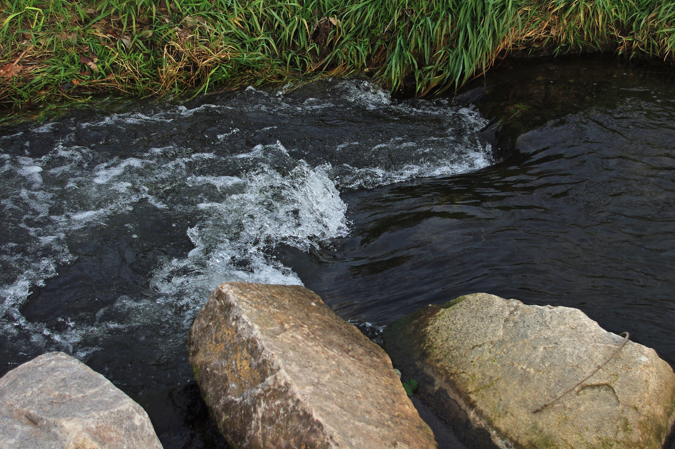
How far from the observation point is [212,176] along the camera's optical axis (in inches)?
176

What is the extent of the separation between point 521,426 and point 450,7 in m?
4.19

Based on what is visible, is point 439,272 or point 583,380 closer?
point 583,380

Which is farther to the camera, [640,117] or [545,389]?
[640,117]

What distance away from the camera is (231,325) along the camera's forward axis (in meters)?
2.63

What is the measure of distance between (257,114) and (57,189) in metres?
1.69

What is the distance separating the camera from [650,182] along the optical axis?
417 cm

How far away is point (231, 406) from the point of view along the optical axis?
99.8 inches

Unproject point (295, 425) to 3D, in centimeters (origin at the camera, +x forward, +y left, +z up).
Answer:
(230, 15, -73)

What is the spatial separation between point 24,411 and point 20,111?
385 cm

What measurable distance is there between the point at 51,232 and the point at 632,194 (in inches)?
145

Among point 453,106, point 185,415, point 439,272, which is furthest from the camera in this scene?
point 453,106

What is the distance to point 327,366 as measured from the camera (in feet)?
8.44

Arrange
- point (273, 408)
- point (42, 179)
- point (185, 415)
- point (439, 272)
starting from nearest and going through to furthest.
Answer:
point (273, 408), point (185, 415), point (439, 272), point (42, 179)

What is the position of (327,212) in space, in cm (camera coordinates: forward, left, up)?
(429, 6, 8)

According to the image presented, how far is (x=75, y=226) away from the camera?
396 centimetres

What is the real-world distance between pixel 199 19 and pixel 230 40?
1.15 feet

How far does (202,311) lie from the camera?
2842 millimetres

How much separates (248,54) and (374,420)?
13.6 ft

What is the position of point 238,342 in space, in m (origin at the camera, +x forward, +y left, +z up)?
(2.58, 0.40, -0.48)

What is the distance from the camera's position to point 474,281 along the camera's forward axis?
3.50 m

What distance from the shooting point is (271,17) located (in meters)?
5.91

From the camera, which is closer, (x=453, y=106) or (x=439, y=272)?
(x=439, y=272)
